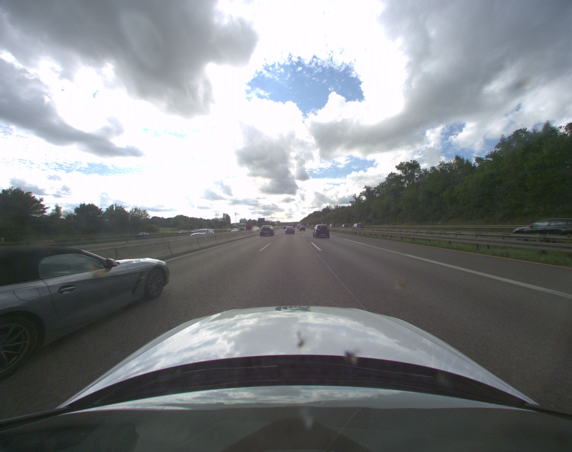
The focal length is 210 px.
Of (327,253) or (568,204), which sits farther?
(568,204)

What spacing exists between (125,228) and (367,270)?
247 ft

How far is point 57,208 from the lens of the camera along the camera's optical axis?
1882 inches

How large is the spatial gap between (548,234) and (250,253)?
1855cm

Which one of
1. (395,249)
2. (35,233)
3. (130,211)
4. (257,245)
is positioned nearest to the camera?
(395,249)

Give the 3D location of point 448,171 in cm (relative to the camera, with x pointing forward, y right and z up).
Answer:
(4348, 3219, 1075)

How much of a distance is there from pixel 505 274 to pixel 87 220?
70.4 metres

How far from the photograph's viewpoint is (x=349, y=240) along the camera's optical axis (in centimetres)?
2004

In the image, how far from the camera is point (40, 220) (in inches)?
1687

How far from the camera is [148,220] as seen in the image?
69.8 metres

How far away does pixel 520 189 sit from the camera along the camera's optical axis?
25.7 m

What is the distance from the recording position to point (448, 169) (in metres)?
42.0

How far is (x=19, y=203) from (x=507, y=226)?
7493 centimetres

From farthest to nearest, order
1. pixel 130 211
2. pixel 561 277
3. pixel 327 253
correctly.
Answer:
pixel 130 211
pixel 327 253
pixel 561 277

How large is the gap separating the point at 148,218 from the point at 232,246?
67.6m

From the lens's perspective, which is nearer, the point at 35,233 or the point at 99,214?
the point at 35,233

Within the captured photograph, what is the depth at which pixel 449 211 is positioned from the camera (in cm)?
3614

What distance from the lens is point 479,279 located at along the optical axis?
18.5ft

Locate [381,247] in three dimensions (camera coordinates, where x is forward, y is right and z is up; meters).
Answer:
(13.68, 5.87, -1.47)

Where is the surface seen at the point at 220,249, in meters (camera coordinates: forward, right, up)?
(14.71, -4.80, -1.67)

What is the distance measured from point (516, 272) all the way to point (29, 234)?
6367 cm

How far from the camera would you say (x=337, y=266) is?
784cm

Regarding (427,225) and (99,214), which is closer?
(427,225)
